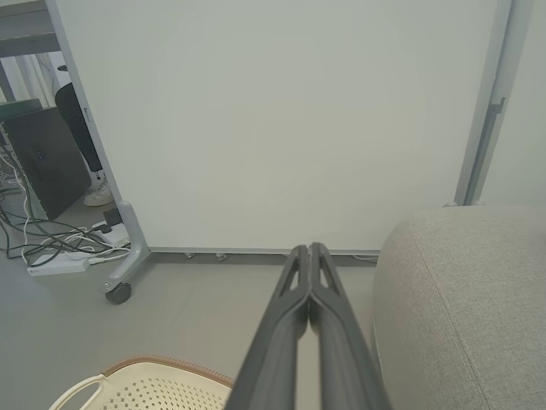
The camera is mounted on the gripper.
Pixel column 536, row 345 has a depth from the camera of 20 cm.
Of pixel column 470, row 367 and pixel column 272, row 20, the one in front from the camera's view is pixel column 470, row 367.
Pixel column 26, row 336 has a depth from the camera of 77 cm.
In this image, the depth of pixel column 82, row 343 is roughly 73 cm.
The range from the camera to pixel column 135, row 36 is 70 cm.
